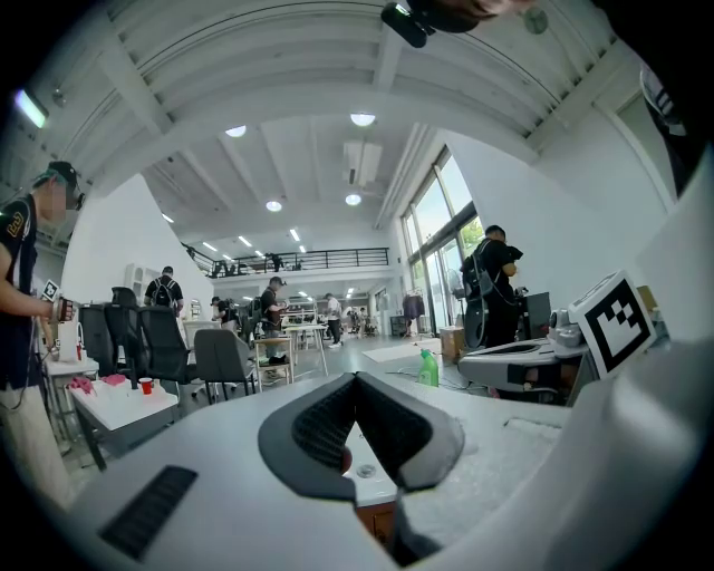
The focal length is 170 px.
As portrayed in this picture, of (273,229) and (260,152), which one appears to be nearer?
(260,152)

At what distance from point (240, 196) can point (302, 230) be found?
2.884 metres

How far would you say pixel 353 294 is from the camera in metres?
6.374

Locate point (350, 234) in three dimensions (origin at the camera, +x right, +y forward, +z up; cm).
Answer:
(-24.1, 657.1, 206.4)

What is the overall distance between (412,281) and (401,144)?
421.3 centimetres

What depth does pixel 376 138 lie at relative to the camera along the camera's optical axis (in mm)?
3636

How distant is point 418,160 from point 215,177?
21.415 feet

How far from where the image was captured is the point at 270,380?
1987 millimetres

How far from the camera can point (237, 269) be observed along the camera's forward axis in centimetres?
587.0

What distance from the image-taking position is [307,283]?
6.167m

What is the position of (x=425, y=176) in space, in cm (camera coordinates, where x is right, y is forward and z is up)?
(190.9, 401.1, 304.8)

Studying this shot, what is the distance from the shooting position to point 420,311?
4808 mm

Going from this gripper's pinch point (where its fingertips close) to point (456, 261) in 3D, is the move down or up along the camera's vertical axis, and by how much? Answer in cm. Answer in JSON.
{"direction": "up", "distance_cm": 61.9}

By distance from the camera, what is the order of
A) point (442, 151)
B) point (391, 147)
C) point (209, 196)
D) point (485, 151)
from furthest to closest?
point (209, 196) > point (391, 147) > point (442, 151) > point (485, 151)

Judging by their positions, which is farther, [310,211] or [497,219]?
[310,211]

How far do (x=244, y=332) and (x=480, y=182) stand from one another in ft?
15.567

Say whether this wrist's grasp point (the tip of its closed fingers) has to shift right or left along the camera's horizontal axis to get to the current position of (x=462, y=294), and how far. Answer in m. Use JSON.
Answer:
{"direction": "right", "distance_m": 1.641}

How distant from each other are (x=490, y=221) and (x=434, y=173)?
8.120 feet

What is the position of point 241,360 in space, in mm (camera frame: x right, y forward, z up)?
(-855, 1047, -555)

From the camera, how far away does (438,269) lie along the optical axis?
4.131 meters

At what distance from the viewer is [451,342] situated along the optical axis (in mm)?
2559

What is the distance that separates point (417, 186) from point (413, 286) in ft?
10.335

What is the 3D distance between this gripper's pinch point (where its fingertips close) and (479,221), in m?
3.735

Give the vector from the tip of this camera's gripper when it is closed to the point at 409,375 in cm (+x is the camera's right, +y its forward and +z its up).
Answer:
(71.4, 196.9, -116.2)

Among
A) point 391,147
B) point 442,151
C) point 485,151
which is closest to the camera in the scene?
point 485,151

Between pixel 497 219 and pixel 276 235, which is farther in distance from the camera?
pixel 276 235

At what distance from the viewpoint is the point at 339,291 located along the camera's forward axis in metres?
6.389
